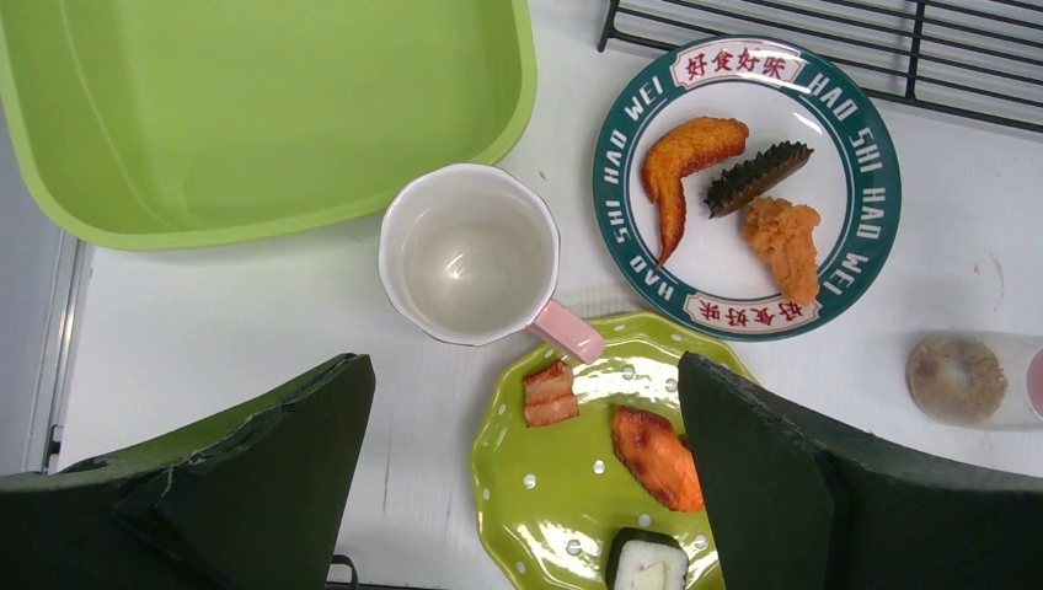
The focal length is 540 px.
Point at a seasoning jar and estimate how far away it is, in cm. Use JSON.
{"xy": [972, 369], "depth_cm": 31.3}
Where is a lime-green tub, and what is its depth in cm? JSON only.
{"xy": [226, 122], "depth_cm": 36.2}
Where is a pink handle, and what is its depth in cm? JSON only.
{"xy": [559, 326], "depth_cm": 25.2}
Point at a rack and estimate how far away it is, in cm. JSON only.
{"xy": [940, 55], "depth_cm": 37.3}
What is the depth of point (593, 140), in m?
0.365
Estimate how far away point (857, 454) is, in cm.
7.7
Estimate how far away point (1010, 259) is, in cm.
36.3
